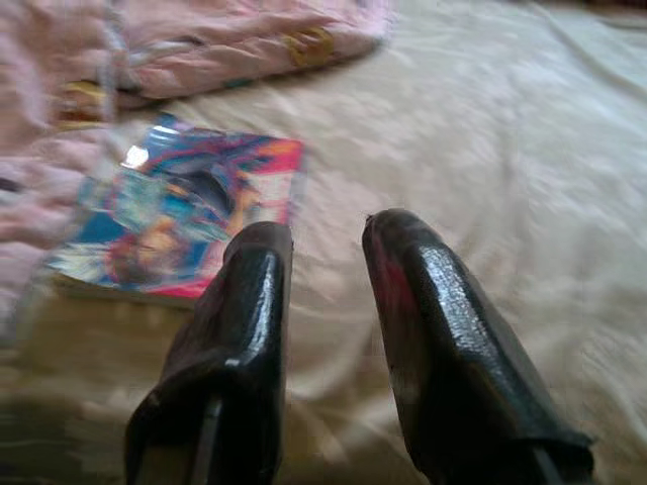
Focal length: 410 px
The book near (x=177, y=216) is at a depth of 31.8 cm.
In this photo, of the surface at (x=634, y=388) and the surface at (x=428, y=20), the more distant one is the surface at (x=428, y=20).
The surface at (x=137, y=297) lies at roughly 27.1 cm from the camera.
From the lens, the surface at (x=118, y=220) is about 30.5 cm away.
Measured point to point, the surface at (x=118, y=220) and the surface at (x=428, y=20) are 70.0 cm apart.
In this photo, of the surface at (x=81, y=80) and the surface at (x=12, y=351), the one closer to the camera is the surface at (x=12, y=351).
